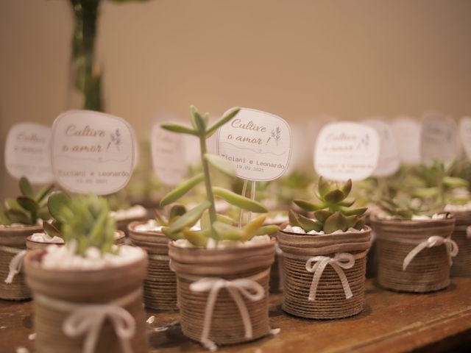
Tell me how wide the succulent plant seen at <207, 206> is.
~0.082 meters.
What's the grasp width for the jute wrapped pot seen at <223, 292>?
~0.057 meters.
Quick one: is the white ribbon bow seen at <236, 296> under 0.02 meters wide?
No.
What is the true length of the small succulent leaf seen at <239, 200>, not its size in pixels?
~0.036 meters.
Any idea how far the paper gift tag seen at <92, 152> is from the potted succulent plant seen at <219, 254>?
~0.126 meters.
